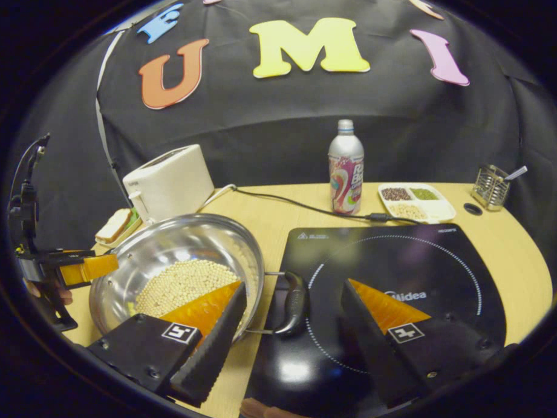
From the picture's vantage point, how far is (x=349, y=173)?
32.1 cm

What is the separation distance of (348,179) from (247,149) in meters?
0.39

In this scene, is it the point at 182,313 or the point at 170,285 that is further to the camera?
the point at 170,285

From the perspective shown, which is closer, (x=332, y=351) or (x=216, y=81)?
(x=332, y=351)

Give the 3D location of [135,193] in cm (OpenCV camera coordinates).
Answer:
(-30.8, -3.8, 32.9)

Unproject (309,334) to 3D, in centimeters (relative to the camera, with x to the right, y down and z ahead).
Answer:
(2.7, 13.1, 14.3)

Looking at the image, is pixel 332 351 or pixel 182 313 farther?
pixel 332 351

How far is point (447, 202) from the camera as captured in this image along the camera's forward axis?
0.31m

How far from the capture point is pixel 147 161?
606mm

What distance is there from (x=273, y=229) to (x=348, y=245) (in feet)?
0.53

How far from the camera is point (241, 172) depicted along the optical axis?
2.129ft

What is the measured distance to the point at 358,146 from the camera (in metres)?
0.30

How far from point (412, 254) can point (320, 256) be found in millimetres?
122

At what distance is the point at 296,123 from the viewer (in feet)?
1.75

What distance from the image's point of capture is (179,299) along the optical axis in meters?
0.21

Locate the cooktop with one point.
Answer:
(387, 290)

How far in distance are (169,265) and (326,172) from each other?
0.53m

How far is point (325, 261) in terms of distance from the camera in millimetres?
222
